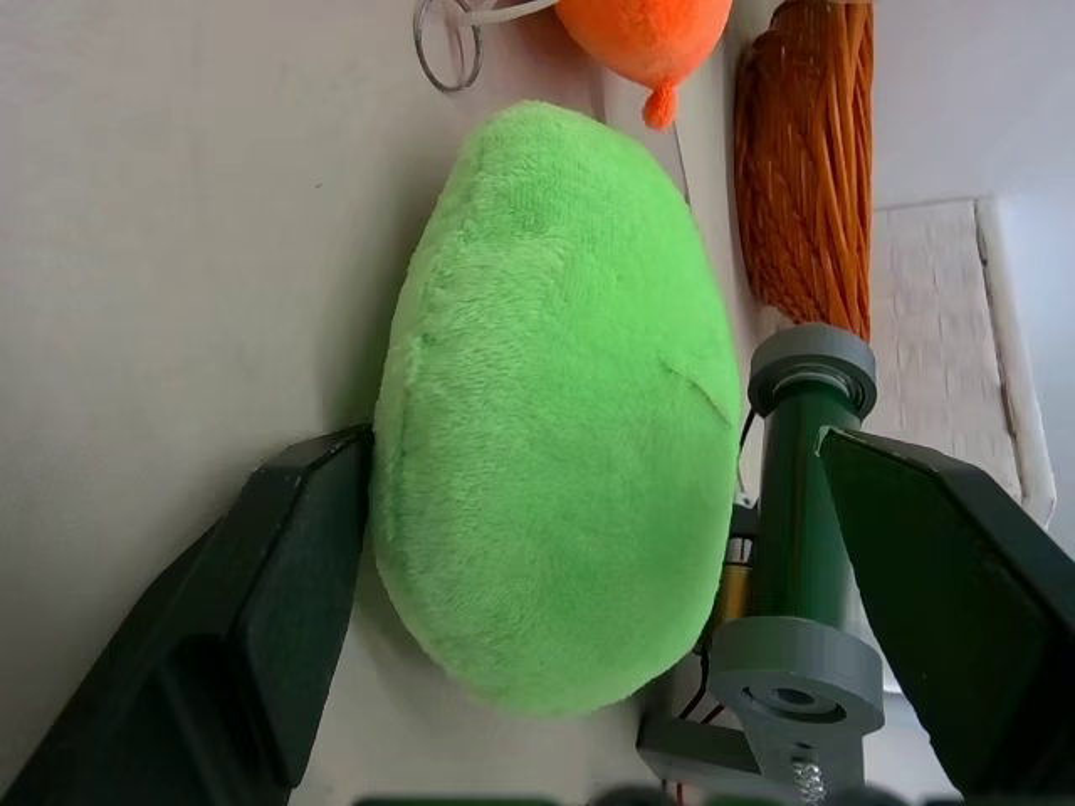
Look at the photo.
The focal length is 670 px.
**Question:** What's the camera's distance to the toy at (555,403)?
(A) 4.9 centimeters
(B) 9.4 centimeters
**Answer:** B

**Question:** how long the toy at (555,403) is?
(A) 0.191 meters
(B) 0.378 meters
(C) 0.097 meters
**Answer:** C

